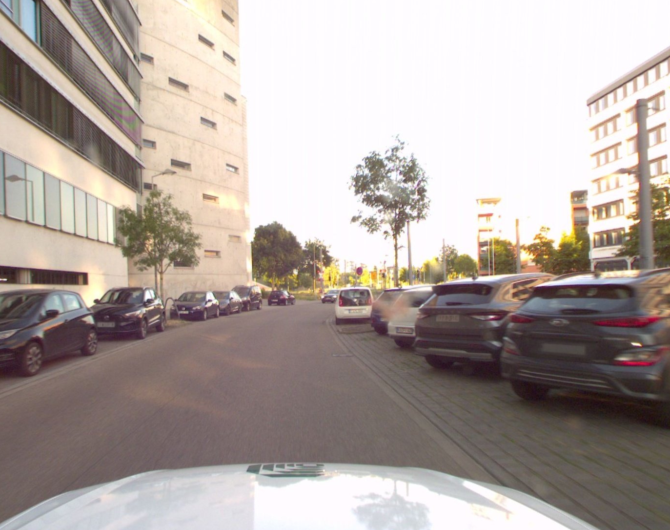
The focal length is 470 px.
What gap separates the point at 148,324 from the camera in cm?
1459

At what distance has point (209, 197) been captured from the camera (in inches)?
1543

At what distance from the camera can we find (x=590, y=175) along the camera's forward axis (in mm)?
63398

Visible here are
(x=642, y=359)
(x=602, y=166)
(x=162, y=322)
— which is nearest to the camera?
(x=642, y=359)

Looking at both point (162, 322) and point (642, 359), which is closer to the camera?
point (642, 359)

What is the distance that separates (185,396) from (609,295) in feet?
17.7

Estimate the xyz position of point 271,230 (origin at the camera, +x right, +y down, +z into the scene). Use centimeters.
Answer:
(-940, -486, 6670)

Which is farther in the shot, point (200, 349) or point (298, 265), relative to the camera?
point (298, 265)

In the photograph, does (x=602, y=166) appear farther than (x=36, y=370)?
Yes

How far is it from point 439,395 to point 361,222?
39.9 ft

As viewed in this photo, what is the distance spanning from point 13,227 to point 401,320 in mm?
13995

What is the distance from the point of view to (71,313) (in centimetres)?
951

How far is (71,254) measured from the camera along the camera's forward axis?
2029cm

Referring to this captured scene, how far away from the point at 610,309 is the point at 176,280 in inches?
1318

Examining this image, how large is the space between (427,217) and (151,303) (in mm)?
10337

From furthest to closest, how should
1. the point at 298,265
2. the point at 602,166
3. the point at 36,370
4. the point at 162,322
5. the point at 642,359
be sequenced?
1. the point at 298,265
2. the point at 602,166
3. the point at 162,322
4. the point at 36,370
5. the point at 642,359

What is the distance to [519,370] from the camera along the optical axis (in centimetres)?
572

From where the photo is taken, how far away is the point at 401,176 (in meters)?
17.4

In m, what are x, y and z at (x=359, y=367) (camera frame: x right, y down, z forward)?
(0.43, 2.01, 9.46)

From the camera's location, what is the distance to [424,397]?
667 cm

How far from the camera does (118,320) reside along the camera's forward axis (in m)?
13.2

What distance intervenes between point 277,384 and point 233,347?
5.13 meters

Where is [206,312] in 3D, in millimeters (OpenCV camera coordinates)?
(-6517, 2324, 22903)
